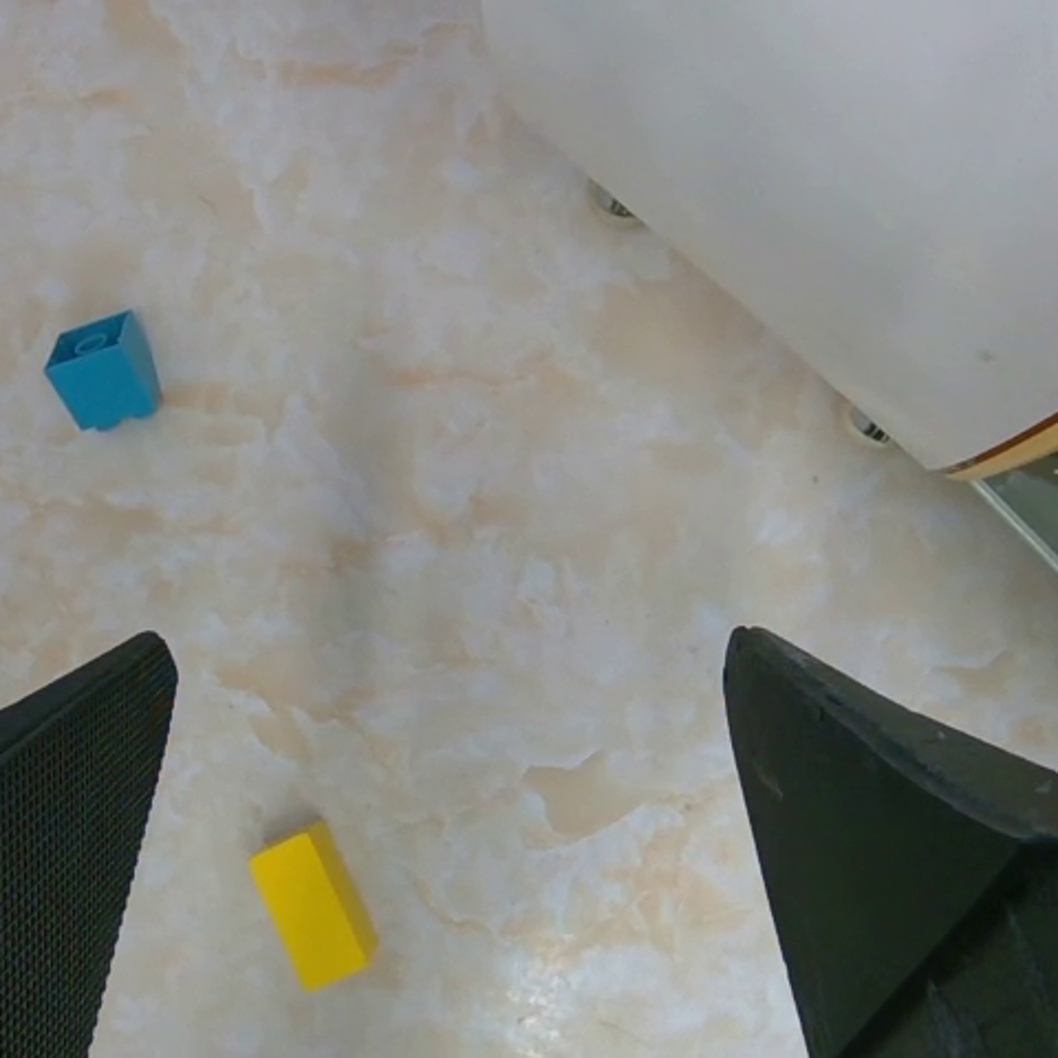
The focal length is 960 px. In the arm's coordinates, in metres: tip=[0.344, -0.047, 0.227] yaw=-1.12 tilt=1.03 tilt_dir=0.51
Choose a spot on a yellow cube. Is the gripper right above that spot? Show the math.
Yellow cube: at (298, 871)
Where the gripper would land: (504, 672)
Gap right in the picture: about -0.070 m
Gap up in the picture: about -0.069 m
Picture right, in the arm's axes = (cos(yaw), sin(yaw)) = (cos(-1.12), sin(-1.12)) = (0.436, -0.900)
Picture up, in the arm's axes = (-sin(yaw), cos(yaw)) = (0.900, 0.436)
Move = gap right * picture right + gap up * picture up = -0.070 * (0.436, -0.900) + (-0.069) * (0.900, 0.436) = (-0.093, 0.033) m
Target = tip + move = (0.344, -0.047) + (-0.093, 0.033) = (0.251, -0.014) m
Distance to move = sqrt((-0.093)^2 + 0.033^2) = 0.099 m
Lined up (within 0.02 m)? 0.099 >= 0.02, so no
